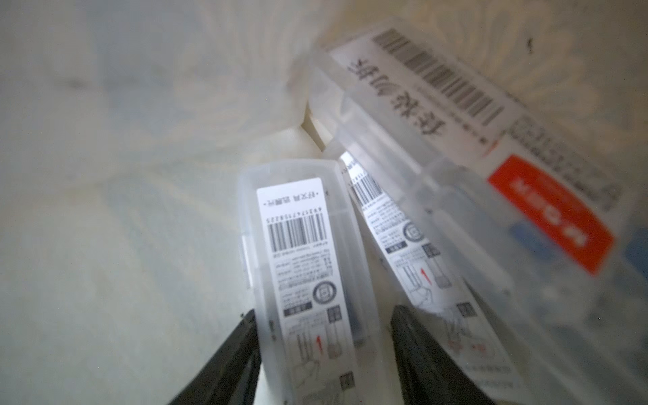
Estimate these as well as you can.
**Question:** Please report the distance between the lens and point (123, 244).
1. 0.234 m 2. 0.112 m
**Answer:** 2

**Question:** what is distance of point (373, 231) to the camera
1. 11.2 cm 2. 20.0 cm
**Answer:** 1

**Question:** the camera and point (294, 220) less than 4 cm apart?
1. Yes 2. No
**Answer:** 2

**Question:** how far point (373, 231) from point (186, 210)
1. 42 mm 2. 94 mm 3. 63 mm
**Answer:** 2

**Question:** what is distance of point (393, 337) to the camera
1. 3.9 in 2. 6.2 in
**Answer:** 1

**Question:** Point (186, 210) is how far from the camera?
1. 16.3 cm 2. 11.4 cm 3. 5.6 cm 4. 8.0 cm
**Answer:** 2

